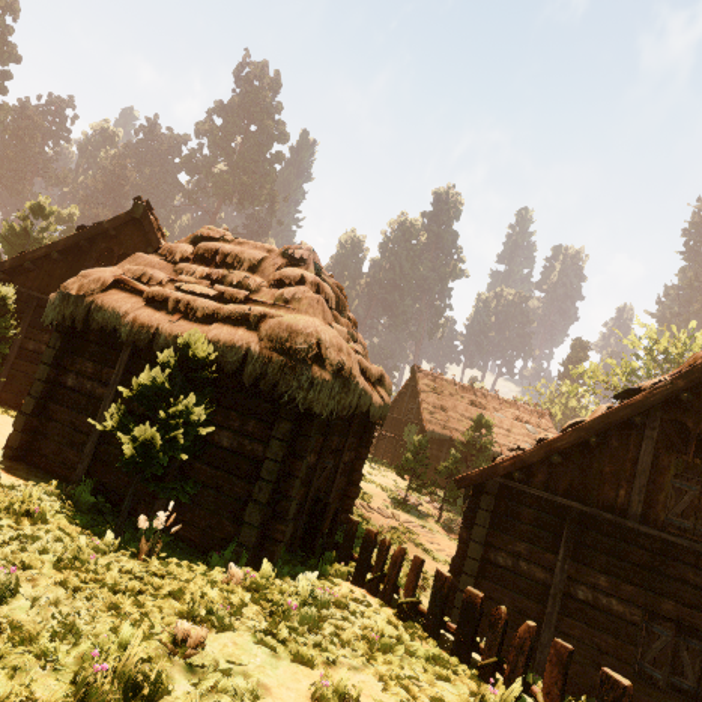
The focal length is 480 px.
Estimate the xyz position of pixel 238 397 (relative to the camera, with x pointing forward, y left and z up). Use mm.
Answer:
(9067, 2184, -861)

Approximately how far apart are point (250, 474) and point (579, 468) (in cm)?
762

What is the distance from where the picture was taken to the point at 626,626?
34.4 ft

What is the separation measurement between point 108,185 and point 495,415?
61400 millimetres

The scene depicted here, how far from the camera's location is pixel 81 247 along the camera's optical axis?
52.9ft

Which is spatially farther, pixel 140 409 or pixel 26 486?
pixel 140 409

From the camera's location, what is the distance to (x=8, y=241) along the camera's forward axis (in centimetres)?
2796

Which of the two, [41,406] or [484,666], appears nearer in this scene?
[484,666]

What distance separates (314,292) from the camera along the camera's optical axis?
33.4 feet

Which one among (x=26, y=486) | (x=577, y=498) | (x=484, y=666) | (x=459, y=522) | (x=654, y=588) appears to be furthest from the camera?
(x=459, y=522)

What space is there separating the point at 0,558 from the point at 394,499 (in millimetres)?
23050

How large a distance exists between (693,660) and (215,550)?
9336 millimetres

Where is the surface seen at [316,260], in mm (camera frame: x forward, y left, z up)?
(10834, 837, 2085)

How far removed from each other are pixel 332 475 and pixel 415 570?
181 inches

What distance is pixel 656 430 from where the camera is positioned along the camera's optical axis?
36.7ft

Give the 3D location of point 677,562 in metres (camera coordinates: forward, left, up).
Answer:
(10.41, -6.41, -4.16)

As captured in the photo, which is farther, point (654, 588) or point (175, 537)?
point (654, 588)

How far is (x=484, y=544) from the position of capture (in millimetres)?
11715

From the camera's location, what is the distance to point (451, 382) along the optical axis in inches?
1549

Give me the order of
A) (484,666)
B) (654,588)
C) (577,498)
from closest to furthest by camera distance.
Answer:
(484,666)
(654,588)
(577,498)

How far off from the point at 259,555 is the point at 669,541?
8252 mm

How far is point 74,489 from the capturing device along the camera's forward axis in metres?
8.86

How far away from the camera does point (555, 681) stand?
18.6 ft
